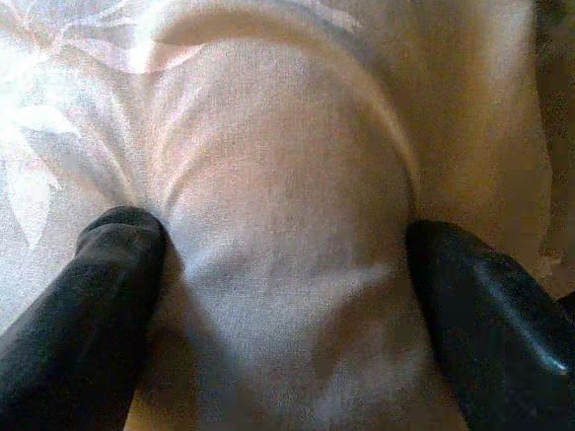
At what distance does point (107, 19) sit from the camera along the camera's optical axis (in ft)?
0.283

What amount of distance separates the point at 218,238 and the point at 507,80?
8.0 centimetres

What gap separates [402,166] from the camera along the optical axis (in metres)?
0.086

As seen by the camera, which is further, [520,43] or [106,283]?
[520,43]

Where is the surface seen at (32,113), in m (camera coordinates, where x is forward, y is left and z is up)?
(0.097, 0.063, 0.025)

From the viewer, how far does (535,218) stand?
11.1 cm

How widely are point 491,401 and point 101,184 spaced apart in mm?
92

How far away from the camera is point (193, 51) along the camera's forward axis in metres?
0.080

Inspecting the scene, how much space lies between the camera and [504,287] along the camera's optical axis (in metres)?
0.065

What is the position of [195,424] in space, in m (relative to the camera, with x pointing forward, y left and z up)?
(0.073, 0.017, -0.039)

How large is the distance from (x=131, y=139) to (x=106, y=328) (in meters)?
0.044

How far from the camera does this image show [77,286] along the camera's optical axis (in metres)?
0.063

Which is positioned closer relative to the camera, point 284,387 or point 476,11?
point 284,387

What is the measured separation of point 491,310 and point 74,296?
6.7 centimetres

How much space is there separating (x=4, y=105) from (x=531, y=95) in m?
0.131

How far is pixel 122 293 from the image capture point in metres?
0.068

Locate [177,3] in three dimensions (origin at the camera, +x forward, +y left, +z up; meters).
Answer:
(0.079, 0.022, 0.043)

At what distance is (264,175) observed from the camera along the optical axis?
0.077 metres

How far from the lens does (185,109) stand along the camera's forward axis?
3.17 inches

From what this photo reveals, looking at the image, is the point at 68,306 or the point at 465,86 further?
the point at 465,86

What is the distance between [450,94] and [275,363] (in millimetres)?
72
